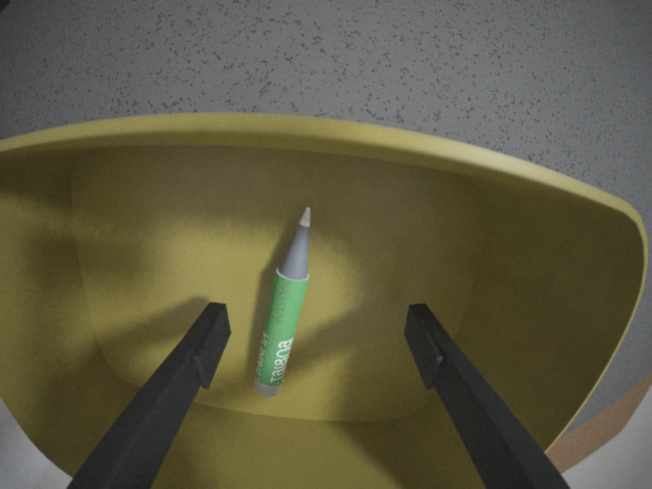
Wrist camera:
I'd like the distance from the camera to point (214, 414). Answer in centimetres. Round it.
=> about 15 cm
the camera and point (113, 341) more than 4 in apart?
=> yes
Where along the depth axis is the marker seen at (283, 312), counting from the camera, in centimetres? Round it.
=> about 12 cm
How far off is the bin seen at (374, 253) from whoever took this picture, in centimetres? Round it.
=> about 13 cm
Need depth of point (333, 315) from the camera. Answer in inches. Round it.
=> about 5 in
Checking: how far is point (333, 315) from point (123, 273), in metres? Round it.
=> about 0.12 m
